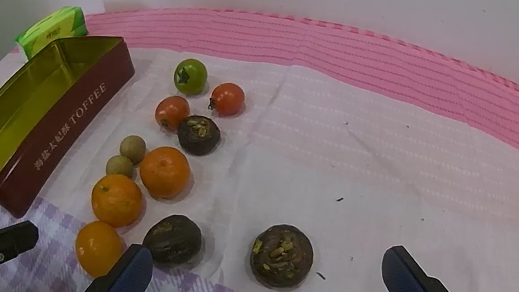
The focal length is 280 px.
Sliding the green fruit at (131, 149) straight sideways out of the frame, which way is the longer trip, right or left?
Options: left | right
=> right
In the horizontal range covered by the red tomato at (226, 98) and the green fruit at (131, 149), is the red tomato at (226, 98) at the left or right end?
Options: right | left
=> right
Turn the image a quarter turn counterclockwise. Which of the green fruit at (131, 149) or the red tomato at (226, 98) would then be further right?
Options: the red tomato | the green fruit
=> the green fruit
